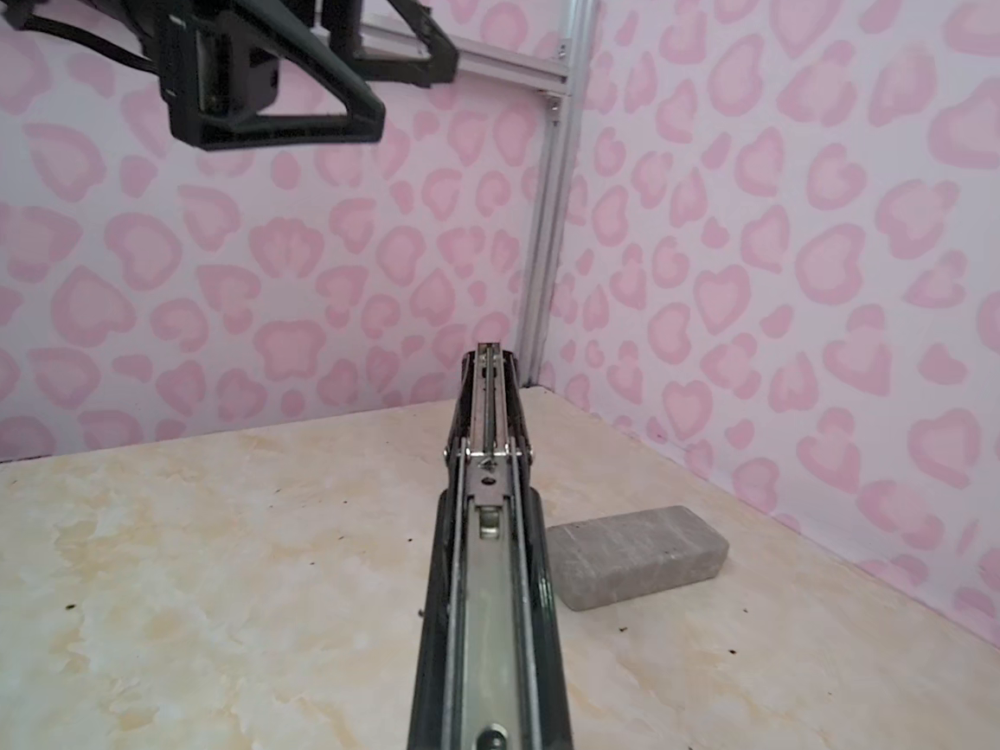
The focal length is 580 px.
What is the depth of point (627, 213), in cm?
77.0
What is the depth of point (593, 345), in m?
0.847
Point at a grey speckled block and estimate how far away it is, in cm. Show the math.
Position in the image: (632, 554)
Endpoints: (630, 513), (646, 594)
Span in the image = √((646 - 630)² + (594 - 513)²) = 83 px
True span ≈ 6.9 cm
Distance = focal length · true span / span in the image = 580 · 6.9 / 83 = 48.2 cm
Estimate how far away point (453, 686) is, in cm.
8.5
